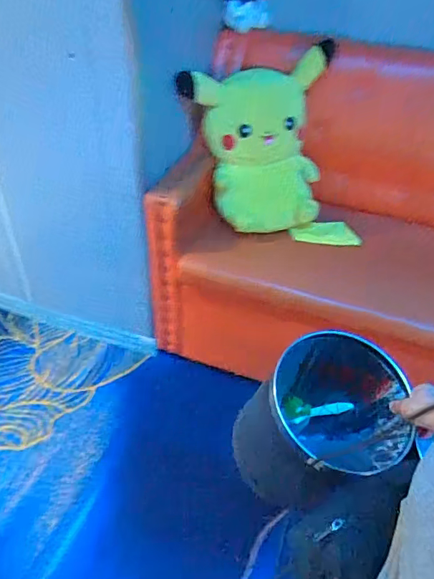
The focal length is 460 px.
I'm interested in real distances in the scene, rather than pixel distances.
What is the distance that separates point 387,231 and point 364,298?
0.228m

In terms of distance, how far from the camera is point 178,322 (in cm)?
155.1

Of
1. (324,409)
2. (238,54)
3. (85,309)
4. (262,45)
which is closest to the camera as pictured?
(324,409)

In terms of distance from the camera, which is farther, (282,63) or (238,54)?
(238,54)

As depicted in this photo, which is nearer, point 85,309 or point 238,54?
point 238,54

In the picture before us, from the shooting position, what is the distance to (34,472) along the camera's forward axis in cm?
140.3

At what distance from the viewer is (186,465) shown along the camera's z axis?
1572mm

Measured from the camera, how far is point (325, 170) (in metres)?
1.418

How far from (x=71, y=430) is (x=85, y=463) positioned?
0.132 meters

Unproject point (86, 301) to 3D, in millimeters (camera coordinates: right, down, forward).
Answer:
(-488, 44, 1721)

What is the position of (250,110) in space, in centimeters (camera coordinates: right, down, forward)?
(9.9, -53.2, 137.3)

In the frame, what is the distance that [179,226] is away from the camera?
141.0cm

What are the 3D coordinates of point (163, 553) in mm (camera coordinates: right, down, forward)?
(-172, 853, 1490)

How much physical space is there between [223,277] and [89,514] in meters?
0.828

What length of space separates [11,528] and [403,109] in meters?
1.610

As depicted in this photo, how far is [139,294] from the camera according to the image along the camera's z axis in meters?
1.588

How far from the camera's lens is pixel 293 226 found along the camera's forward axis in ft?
4.772

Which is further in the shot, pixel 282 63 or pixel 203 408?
pixel 203 408

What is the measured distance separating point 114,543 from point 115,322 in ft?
2.408

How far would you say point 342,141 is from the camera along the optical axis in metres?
1.375

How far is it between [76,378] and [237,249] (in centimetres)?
75.6

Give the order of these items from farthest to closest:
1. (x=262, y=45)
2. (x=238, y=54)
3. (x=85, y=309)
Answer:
(x=85, y=309)
(x=238, y=54)
(x=262, y=45)

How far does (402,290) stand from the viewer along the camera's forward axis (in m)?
1.497
